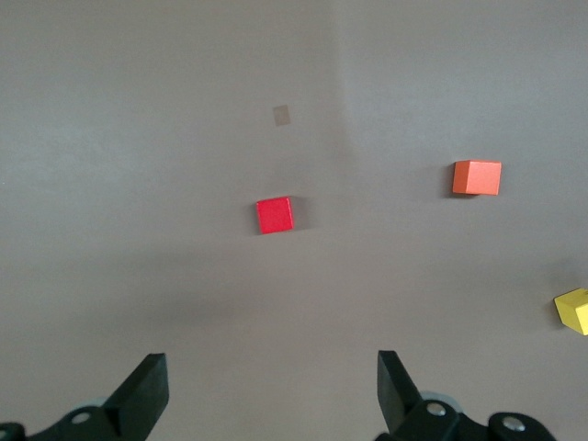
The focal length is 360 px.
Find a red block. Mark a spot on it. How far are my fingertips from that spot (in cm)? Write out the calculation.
Where the fingertips would meet: at (274, 359), depth: about 16.4 cm
Red block: at (274, 211), depth: about 53.3 cm
Forward = object depth - fingertip depth = 53.3 - 16.4 = 36.9 cm
Right of the fingertips: about -2.4 cm
Down from the fingertips: about -8.1 cm
Total distance = sqrt(forward^2 + right^2 + down^2) = sqrt(36.9^2 + (-2.4)^2 + (-8.1)^2) = 37.9 cm
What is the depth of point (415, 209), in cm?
57.2
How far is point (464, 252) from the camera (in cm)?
58.1
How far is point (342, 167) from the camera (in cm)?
56.2
